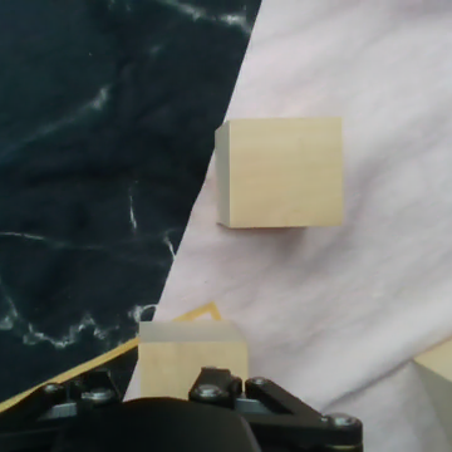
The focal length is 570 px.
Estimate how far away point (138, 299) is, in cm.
29.2
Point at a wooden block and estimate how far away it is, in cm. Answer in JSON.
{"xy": [279, 155], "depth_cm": 24.9}
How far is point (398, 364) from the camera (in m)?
0.30
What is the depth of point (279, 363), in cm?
29.6
